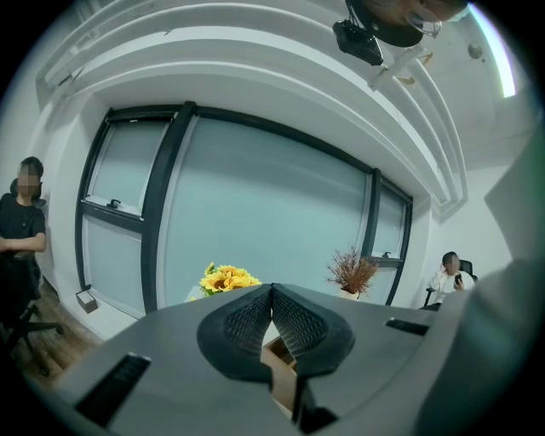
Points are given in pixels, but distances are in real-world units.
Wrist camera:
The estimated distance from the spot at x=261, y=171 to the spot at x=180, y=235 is 26.8 in.
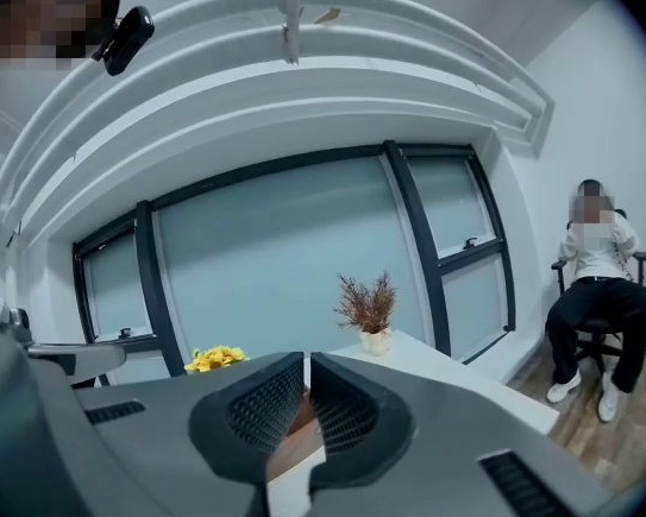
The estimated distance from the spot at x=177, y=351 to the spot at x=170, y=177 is 40.3 in.
